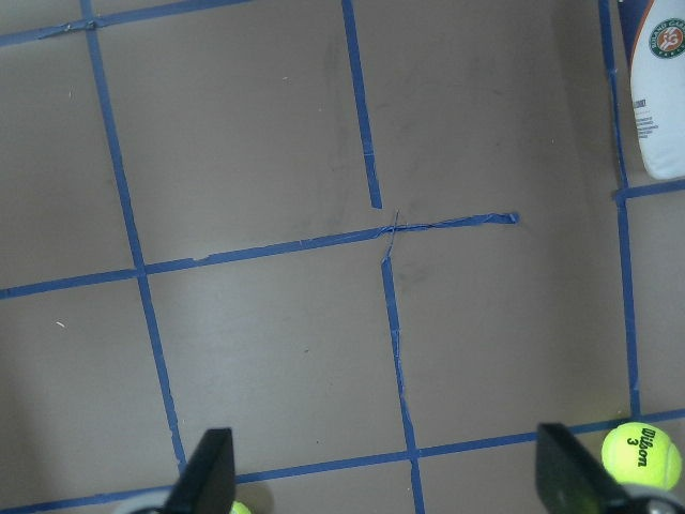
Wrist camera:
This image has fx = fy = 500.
Query: So how far away from us is the spot at (60, 346) in this picture? Round it.
Result: It's 20 inches away.
Query: What is the distance between the camera and the spot at (386, 255)? Round it.
Result: Depth: 20 inches.
Query: So how far away from us is the spot at (5, 472) in this picture? Round it.
Result: Depth: 21 inches.
Query: Depth estimate for the spot at (168, 147), please. Round it.
Result: The camera is 19 inches from the spot at (168, 147).
Query: Can you tell how far the spot at (483, 254) is from the camera? Round it.
Result: Estimated at 20 inches.
Query: At what distance from the camera does the spot at (363, 268) appear? Round it.
Result: Depth: 20 inches.
Query: Tell me how far into the scene the spot at (379, 91) sits, measured from the camera. Round it.
Result: Estimated at 19 inches.
Query: Say how far the spot at (363, 268) is from the spot at (386, 255). Round it.
Result: Straight line: 1 inch.
